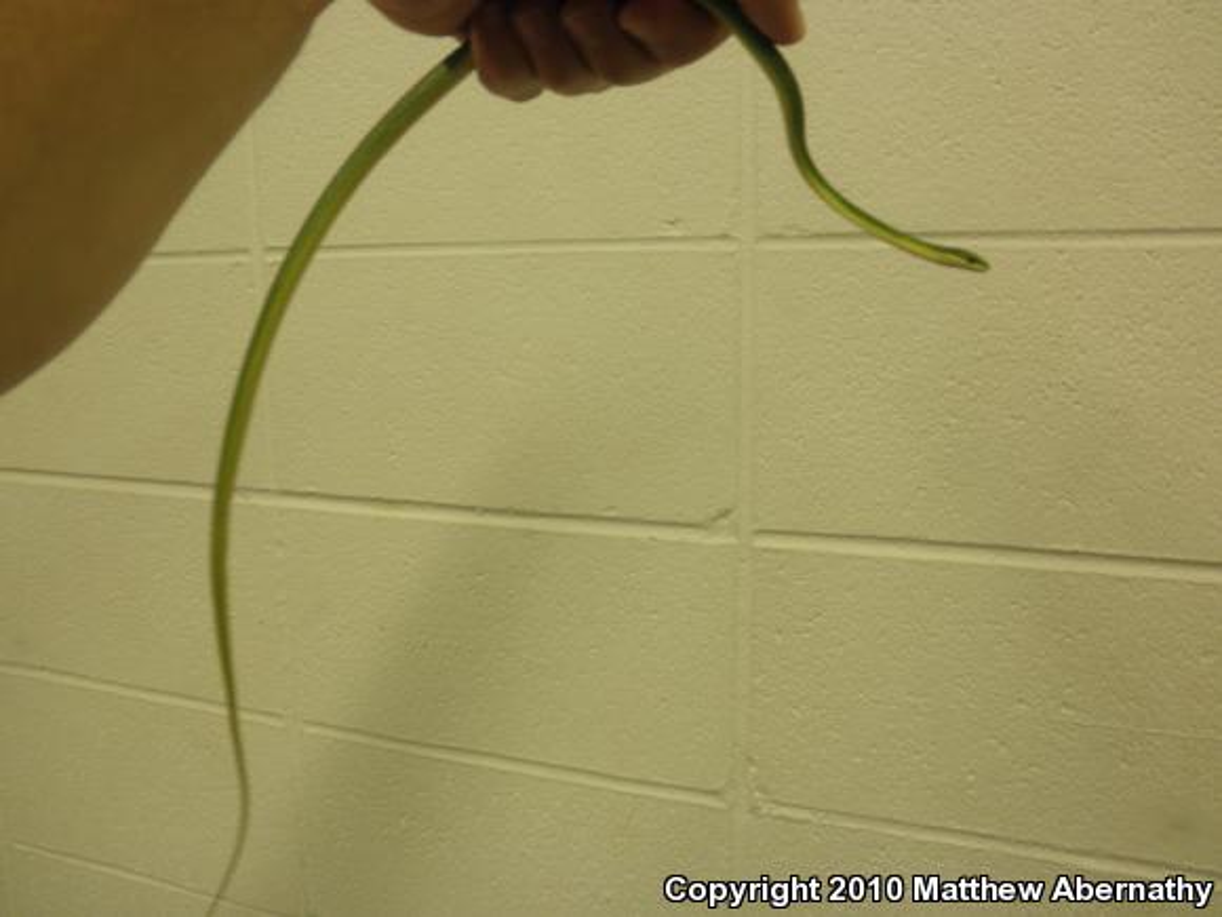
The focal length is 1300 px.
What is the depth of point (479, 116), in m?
0.999
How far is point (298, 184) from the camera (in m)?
1.068
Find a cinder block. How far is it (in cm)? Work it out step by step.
Pixel: (515, 382)
Edges: (270, 382), (734, 382)
Size in pixels = 734 - 270 = 464 px
Real size ≈ 36.5 cm
Depth = focal length * real size / size in pixels = 1300 * 36.5 / 464 = 102.3 cm
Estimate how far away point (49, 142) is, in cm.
67.2
